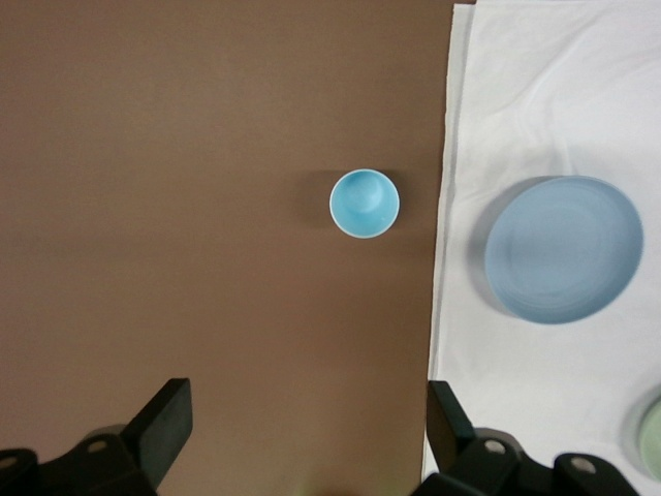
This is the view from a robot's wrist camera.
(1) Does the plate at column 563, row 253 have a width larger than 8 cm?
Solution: Yes.
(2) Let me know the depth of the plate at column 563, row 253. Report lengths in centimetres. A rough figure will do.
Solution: Approximately 52 cm.
